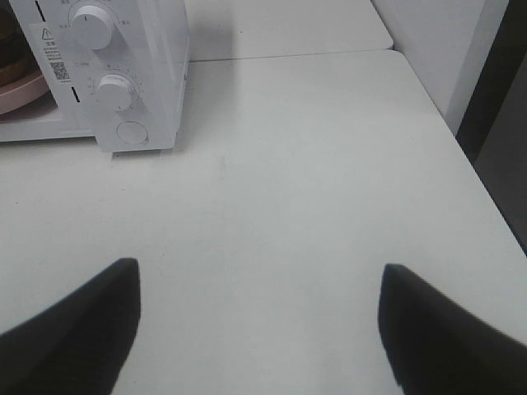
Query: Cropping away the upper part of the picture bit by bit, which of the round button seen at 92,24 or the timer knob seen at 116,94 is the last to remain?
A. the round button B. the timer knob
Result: B
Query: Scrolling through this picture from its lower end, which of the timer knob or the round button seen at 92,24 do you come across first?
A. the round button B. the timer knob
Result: B
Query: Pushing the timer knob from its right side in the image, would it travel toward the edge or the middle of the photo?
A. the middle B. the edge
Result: B
